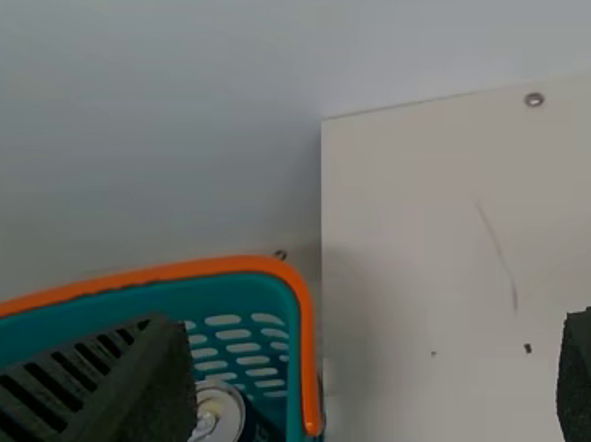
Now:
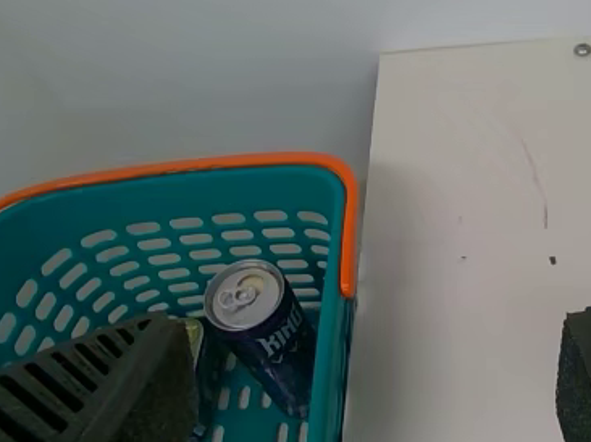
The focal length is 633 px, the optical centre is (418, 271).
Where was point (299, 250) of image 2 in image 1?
[258, 348]
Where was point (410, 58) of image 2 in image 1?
[355, 123]
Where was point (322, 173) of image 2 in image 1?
[270, 281]
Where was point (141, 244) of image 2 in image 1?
hidden
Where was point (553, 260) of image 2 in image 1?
[528, 348]
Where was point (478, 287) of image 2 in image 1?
[452, 387]
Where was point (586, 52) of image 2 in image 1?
[539, 101]
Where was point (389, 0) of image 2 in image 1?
[325, 68]
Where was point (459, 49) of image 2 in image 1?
[405, 108]
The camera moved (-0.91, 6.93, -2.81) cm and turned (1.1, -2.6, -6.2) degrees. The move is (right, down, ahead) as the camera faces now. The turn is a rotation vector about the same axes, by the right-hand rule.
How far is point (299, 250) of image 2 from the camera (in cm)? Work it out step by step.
In image 1: (258, 348)
Lens distortion: small
Corrected for the turn = (258, 348) rotated by (-1.1, 2.6, 6.2) degrees = (280, 343)
Disparity in y = 343 - 250 = 93 px
Pixels from centre = 343 - 271 = 72 px
Depth = (focal length * move down - pixels from centre * move ahead) / disparity = (633 * 6.93 - 72 * (-2.81)) / 93 = (4386.69 - (-202.32)) / 93 = 4589.01 / 93 = 49.3 cm
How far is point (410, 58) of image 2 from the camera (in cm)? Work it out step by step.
In image 1: (355, 123)
Lens distortion: small
Corrected for the turn = (355, 123) rotated by (-1.1, 2.6, 6.2) degrees = (400, 132)
Disparity in y = 132 - 58 = 74 px
Pixels from centre = 132 - 271 = -139 px
Depth = (focal length * move down - pixels from centre * move ahead) / disparity = (633 * 6.93 - (-139) * (-2.81)) / 74 = (4386.69 - 390.59) / 74 = 3996.1 / 74 = 54.0 cm
